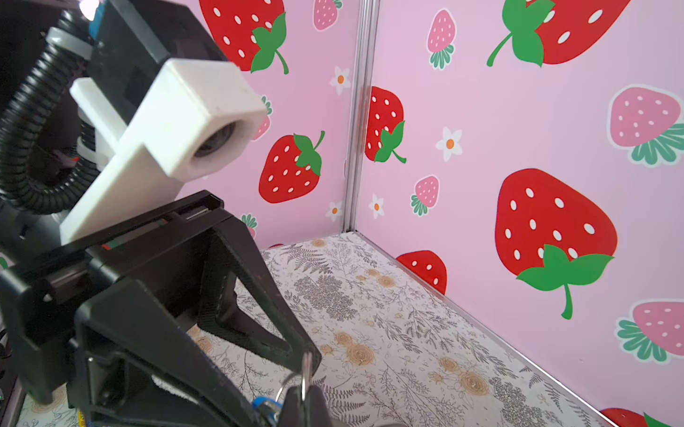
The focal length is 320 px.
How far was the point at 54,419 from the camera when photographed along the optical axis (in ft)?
1.181

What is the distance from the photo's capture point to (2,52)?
0.371 ft

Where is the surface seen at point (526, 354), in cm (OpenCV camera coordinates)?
(31.8, 23.3, 58.7)

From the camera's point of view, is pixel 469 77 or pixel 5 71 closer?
pixel 5 71

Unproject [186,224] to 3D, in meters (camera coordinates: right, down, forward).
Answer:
(-0.075, 0.005, 0.144)

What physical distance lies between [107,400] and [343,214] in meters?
0.852

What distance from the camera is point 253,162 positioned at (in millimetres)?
760

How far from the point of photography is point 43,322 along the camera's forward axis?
100 millimetres

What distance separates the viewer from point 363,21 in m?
0.781

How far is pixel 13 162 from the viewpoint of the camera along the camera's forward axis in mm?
99

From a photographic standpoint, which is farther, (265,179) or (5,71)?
(265,179)

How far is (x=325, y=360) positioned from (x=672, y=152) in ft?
1.668

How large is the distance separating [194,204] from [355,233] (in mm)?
758

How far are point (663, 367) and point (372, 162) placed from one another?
0.618m

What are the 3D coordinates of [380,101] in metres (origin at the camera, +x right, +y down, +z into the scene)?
(0.089, -0.259, 0.815)

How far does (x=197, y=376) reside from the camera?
104mm

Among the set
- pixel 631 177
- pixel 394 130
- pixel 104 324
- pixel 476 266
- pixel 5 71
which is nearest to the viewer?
pixel 104 324

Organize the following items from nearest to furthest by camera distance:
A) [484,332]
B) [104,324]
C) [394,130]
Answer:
1. [104,324]
2. [484,332]
3. [394,130]

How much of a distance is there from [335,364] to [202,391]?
431 millimetres

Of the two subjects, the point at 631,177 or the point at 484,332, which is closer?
the point at 631,177

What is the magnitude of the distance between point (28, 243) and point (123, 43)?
106 mm

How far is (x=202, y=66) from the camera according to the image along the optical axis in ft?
0.302

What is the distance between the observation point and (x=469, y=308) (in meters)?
0.675
